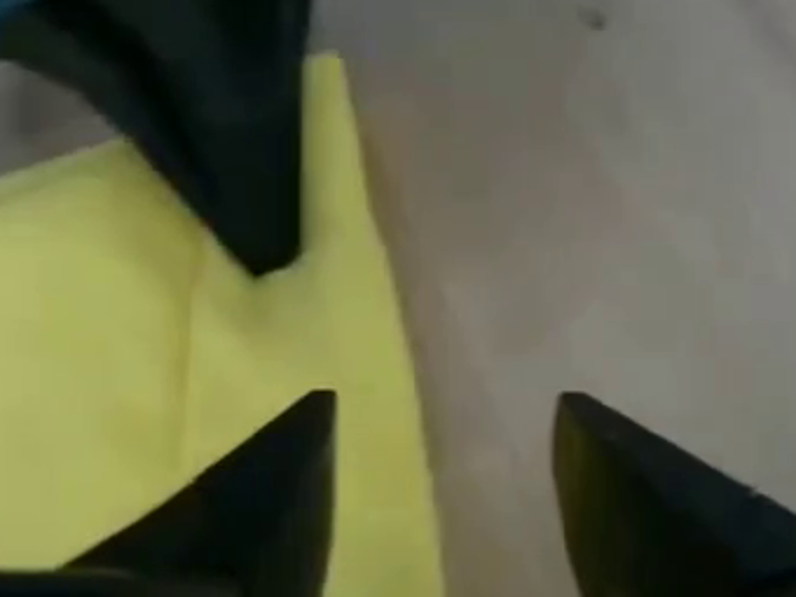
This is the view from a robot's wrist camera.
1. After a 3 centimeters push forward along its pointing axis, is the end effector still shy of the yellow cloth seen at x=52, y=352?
yes
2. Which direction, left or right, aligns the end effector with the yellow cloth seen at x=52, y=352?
From what I can see, left.
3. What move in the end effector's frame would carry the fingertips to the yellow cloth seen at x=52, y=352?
Shift 9.4 centimeters to the left, 2.2 centimeters down and 7.8 centimeters forward.
